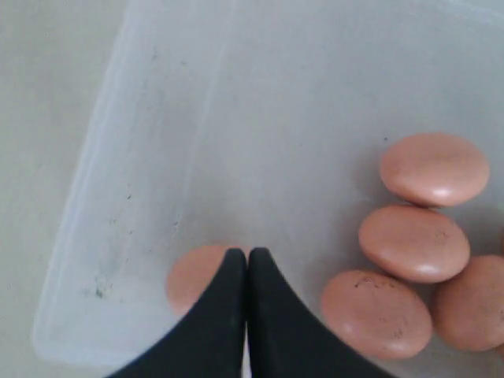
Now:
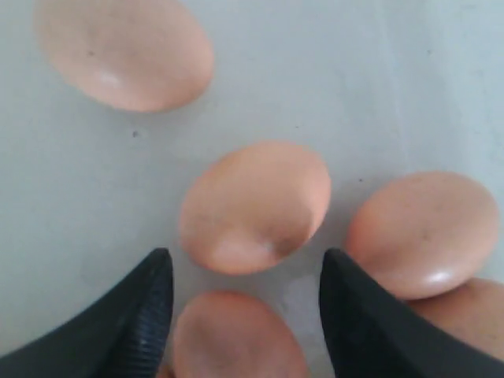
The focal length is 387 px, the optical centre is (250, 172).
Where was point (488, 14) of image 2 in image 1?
out of view
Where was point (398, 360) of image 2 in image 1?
on the gripper
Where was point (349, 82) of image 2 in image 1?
[494, 173]
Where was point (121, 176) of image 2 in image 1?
[336, 201]
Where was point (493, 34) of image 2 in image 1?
out of view
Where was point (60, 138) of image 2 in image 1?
[304, 168]
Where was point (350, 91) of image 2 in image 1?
[494, 179]
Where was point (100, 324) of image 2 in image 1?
on the gripper
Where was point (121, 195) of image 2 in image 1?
[334, 214]
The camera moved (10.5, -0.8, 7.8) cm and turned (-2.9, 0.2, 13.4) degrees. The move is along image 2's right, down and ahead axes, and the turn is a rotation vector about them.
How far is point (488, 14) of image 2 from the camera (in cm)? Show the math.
Same point in image 1: out of view, so can't triangulate
Estimated depth ≈ 17.6 cm
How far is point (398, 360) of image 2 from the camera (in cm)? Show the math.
Same point in image 1: it moves with the camera, so can't triangulate
Estimated depth ≈ 6.6 cm
